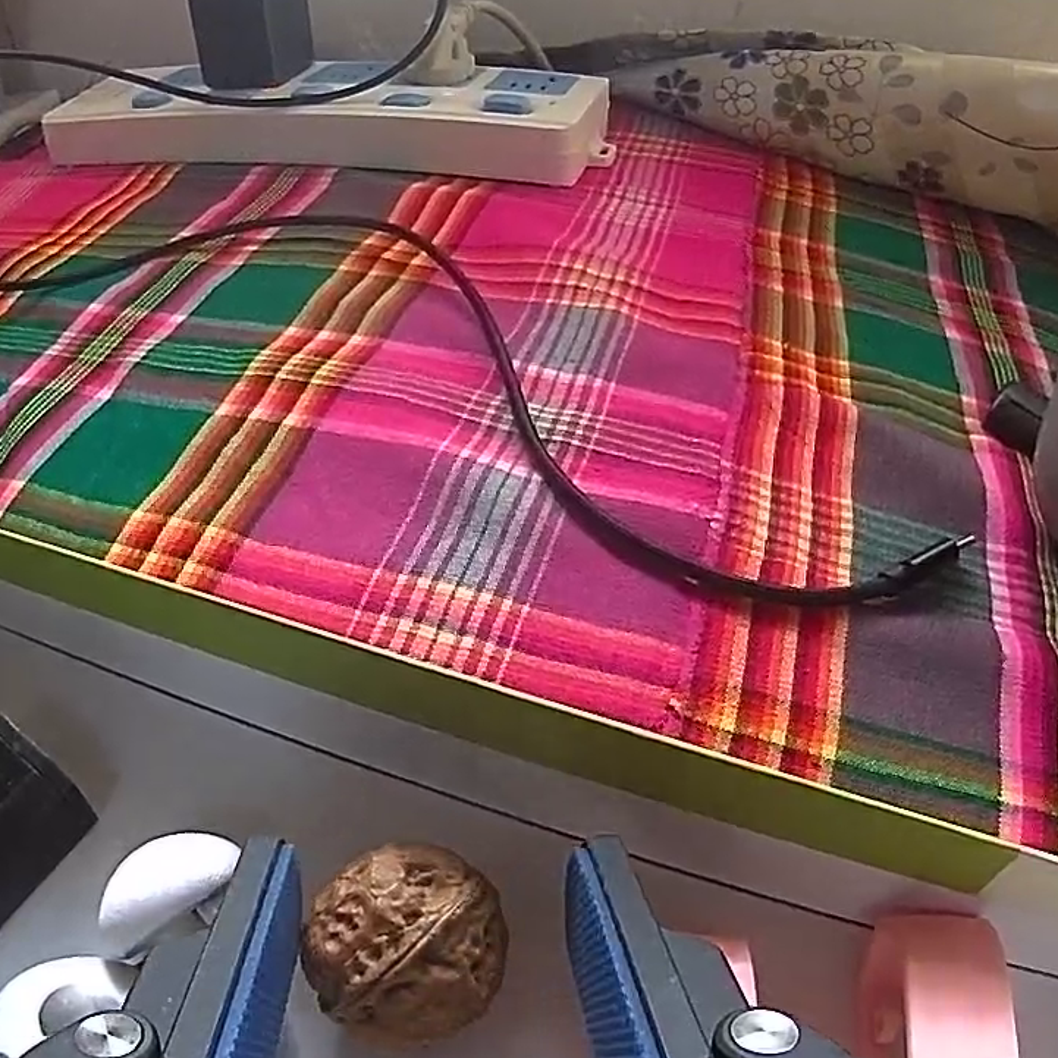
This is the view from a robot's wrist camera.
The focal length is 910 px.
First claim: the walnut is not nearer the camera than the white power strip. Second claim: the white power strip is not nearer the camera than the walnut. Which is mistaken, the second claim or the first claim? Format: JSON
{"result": "the first claim"}
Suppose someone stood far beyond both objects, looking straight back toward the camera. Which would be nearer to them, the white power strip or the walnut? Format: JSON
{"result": "the white power strip"}
